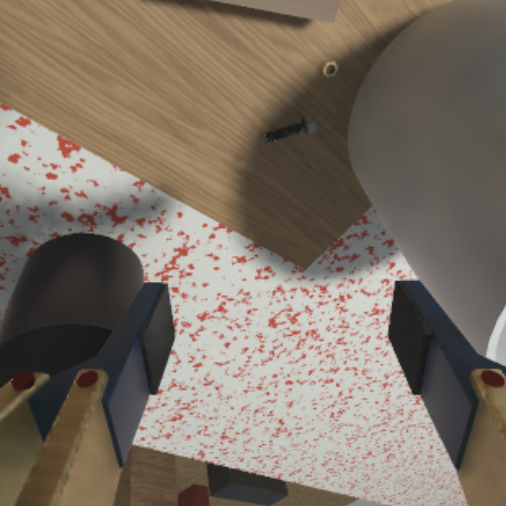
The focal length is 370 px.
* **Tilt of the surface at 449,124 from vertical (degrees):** 6 deg
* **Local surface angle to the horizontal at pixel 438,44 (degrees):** 82 deg
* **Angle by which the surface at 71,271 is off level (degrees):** 89 deg
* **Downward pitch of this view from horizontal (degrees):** 47 deg
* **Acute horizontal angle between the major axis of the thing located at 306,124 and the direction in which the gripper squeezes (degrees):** 10 deg
